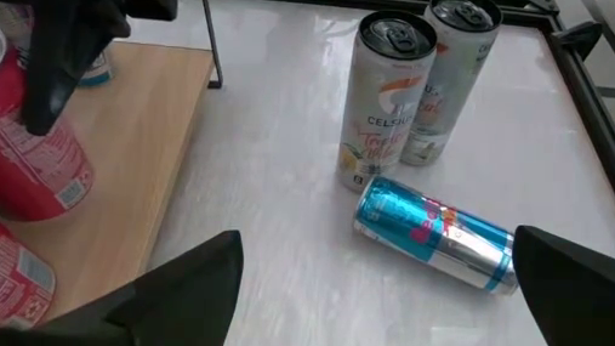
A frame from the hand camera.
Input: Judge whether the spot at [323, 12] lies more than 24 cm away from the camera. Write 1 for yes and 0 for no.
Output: 1
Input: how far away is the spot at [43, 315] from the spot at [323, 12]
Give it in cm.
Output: Roughly 48.4 cm.
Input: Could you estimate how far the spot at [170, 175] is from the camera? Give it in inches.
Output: About 12.5 in from the camera.
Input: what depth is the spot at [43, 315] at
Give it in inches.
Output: Estimated at 9.6 in.
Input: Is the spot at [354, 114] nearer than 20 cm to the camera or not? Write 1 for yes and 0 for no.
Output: 0
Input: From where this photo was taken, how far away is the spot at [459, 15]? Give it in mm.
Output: Depth: 282 mm.
